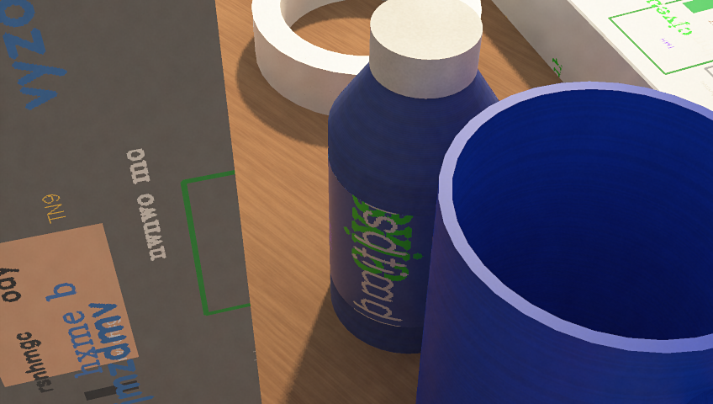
### Could you work out the distance between the spot at pixel (84, 90) and the bottle at (398, 163)? A rough figure will do.
147 mm

### Depth of the bottle at (398, 163) from the viewer? A rough figure will do.
258 mm

### How far is the spot at pixel (536, 234) from where the picture was taken? A rough figure will do.
273 mm

### How far back from the lens is the spot at pixel (104, 34)? A rough figure will do.
114 mm

### From where this photo was taken, how far away is the spot at pixel (642, 224)? A rough figure will do.
262 mm

### Tell me the distance from the camera to the spot at pixel (277, 172). A rough figure will do.
375 mm

### Can you tell how much farther the camera is from the spot at pixel (246, 335) than from the spot at pixel (84, 90)? A rough figure will do.
46 mm

